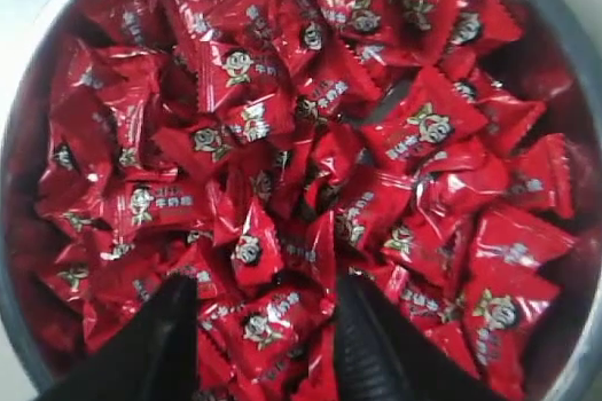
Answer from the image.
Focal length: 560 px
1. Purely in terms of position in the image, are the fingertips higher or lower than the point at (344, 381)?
The fingertips are higher in the image.
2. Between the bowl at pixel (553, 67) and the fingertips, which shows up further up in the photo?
The bowl at pixel (553, 67) is further up in the photo.
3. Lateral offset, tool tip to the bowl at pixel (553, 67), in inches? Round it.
My estimate is 4 inches to the right.
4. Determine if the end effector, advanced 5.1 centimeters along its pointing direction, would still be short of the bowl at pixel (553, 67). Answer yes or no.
Yes
